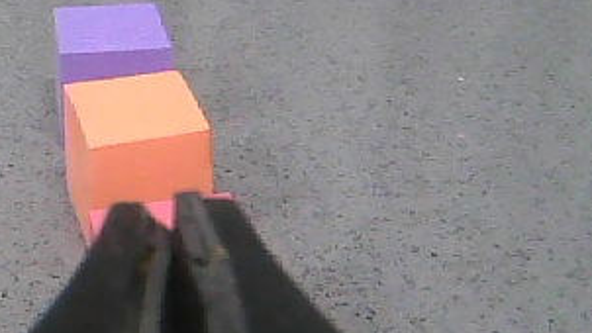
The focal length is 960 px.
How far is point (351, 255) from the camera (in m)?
0.457
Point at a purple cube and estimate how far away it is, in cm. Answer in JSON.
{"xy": [116, 40], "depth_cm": 52.5}
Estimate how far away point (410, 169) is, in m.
0.521
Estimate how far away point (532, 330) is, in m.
0.414
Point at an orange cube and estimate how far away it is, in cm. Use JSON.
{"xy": [138, 128], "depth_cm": 43.9}
